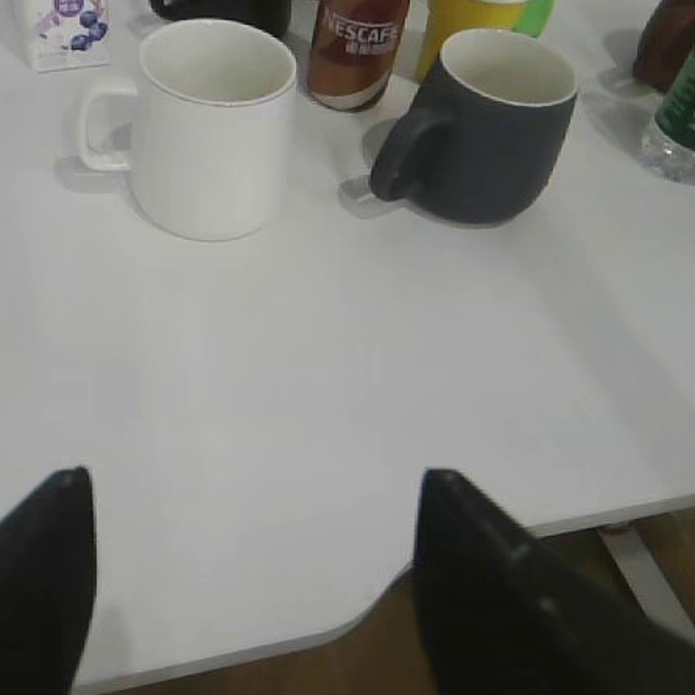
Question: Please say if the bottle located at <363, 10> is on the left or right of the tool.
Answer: It's right for the bottle located at <363, 10>.

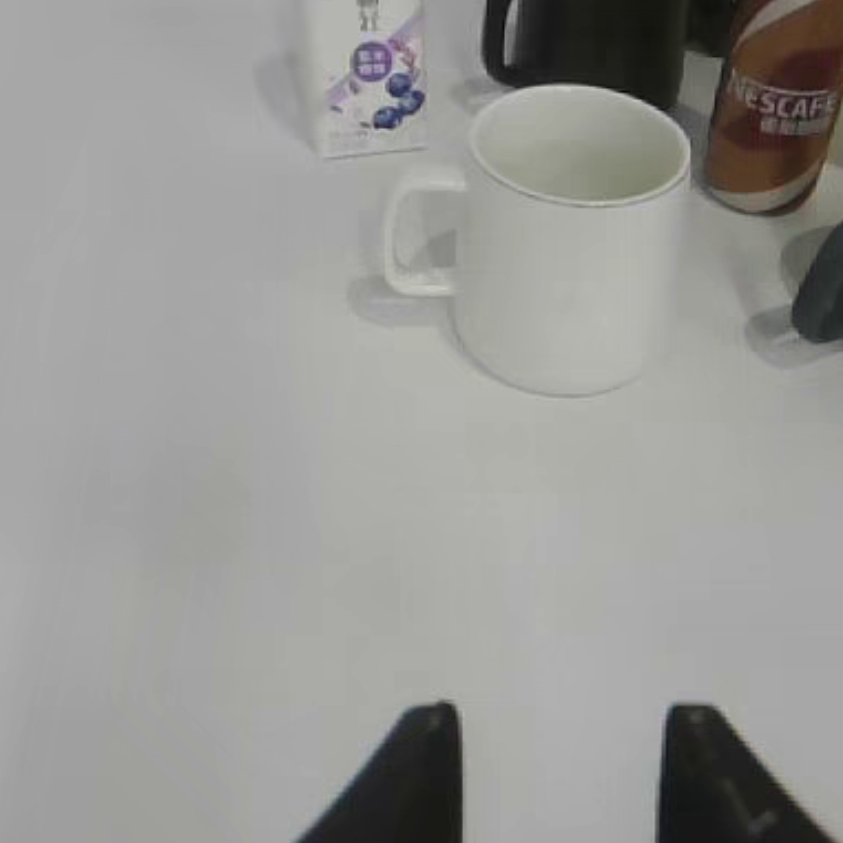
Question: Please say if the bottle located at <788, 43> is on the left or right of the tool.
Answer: It's right for the bottle located at <788, 43>.

